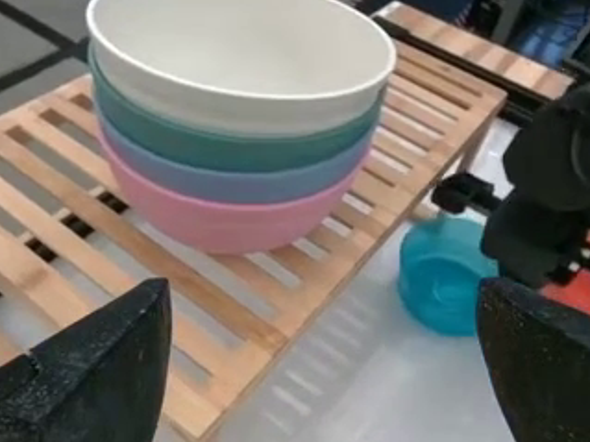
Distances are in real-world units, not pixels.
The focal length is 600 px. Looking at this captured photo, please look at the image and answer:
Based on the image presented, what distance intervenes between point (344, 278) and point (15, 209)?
19.6 centimetres

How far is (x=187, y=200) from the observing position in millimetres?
276

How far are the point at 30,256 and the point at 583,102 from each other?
0.333m

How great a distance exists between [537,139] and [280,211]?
19.2 centimetres

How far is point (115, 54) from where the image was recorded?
0.796 feet

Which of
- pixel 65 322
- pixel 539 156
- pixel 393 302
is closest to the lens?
pixel 65 322

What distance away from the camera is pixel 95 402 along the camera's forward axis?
7.0cm

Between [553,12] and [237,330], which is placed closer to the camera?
[237,330]

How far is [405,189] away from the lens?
1.373 ft

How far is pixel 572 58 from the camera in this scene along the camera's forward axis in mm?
417

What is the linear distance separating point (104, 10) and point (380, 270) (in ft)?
1.279

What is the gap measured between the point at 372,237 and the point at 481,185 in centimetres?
18.6

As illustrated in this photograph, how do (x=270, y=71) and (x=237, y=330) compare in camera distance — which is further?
(x=270, y=71)

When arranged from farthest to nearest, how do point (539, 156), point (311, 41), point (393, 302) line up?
point (393, 302) > point (539, 156) > point (311, 41)

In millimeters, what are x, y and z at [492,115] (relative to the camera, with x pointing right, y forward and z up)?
(169, 518, 91)

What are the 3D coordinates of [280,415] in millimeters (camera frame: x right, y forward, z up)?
(-12, 478, -153)

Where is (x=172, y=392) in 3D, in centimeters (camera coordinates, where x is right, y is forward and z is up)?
(-5.8, 28.3, -8.1)

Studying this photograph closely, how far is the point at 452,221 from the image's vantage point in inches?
20.68

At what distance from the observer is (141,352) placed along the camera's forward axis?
0.283ft

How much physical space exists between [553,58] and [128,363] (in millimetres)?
2657

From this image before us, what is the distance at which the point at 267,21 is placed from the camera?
347 millimetres

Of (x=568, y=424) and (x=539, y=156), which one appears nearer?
(x=568, y=424)

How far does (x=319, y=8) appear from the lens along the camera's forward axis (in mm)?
337
